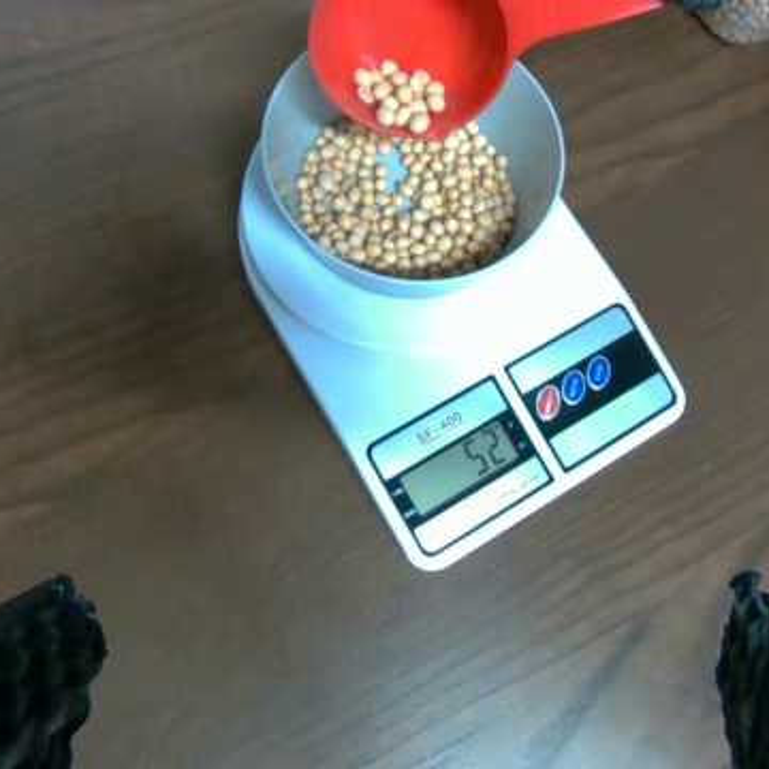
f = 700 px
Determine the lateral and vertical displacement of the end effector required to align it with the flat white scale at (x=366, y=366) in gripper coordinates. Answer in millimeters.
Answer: Left: 21 millimeters and down: 56 millimeters.
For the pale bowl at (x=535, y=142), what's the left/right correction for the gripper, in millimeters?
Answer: Right: 51 millimeters.
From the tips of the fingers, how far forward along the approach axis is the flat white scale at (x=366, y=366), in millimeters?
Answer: 209 millimeters.
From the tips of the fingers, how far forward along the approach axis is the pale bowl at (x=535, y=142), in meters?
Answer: 0.239 meters.
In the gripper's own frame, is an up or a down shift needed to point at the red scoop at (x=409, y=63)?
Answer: Up.
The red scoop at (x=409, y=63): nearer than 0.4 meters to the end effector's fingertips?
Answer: Yes.
